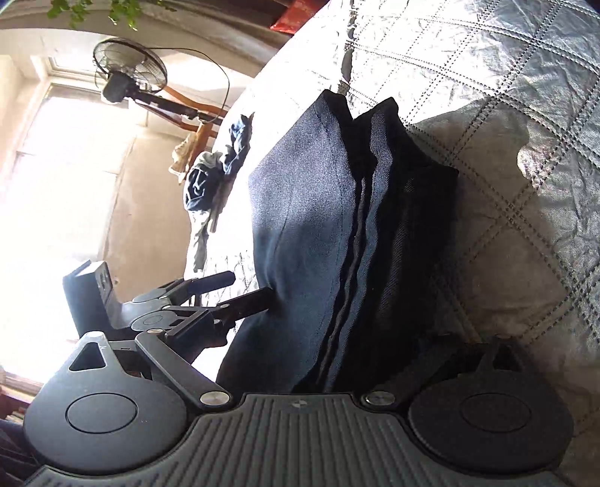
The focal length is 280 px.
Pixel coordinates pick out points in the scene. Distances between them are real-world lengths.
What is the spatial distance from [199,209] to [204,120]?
0.82 metres

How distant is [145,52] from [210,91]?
18.38 inches

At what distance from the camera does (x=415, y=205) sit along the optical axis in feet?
0.35

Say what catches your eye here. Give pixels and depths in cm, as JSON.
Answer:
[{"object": "fan", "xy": [129, 71], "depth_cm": 85.4}, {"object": "wooden chair", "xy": [200, 138], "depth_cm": 134.5}]

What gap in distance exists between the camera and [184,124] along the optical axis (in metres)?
1.63

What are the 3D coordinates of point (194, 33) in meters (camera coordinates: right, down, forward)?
(-0.463, -0.955, 0.892)

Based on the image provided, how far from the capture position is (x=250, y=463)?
38 millimetres

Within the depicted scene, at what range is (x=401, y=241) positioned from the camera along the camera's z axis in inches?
4.38

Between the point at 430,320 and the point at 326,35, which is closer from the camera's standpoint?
the point at 430,320

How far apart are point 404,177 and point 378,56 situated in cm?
17.1

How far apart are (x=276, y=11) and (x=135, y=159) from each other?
192.2 centimetres

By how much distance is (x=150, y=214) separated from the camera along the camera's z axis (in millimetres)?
2250

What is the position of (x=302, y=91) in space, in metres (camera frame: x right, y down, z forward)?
(0.004, -0.202, 0.319)

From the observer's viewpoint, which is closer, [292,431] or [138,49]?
[292,431]

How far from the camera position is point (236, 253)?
380 millimetres

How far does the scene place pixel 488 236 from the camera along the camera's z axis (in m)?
0.11

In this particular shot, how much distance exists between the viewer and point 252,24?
0.88m

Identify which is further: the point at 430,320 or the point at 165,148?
the point at 165,148
